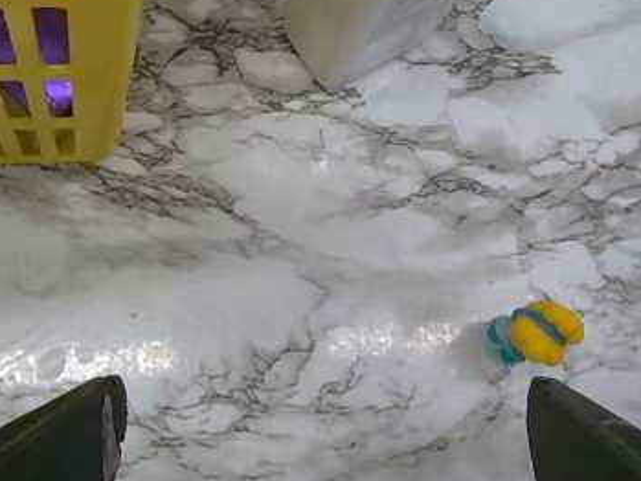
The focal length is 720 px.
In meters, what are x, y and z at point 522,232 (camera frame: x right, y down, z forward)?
(0.110, -0.004, 0.387)

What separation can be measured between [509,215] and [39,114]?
23.8 centimetres

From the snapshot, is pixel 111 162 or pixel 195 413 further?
pixel 111 162

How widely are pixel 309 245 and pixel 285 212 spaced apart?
0.02m

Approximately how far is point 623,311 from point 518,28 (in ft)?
0.56

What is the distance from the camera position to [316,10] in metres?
0.34

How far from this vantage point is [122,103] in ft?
0.93

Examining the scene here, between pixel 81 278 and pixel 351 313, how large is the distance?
0.13 metres

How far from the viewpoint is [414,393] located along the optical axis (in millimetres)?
352

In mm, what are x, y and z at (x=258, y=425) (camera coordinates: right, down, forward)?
(-29, 86, 332)

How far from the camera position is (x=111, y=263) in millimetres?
338

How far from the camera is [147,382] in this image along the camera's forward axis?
32.7cm

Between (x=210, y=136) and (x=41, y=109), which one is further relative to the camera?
(x=210, y=136)

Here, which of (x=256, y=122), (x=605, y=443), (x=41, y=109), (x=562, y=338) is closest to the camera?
(x=605, y=443)

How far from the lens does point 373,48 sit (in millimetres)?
355

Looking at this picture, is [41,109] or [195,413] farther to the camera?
[195,413]

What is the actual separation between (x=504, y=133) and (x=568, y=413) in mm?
302

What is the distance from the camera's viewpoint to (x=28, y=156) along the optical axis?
1.055 ft

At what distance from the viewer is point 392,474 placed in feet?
1.11

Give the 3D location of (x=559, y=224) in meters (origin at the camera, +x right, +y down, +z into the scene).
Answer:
(0.132, -0.008, 0.394)

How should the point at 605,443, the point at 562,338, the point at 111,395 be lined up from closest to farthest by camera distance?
1. the point at 605,443
2. the point at 111,395
3. the point at 562,338

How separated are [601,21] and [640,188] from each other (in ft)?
0.34

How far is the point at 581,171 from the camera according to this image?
40.5 centimetres
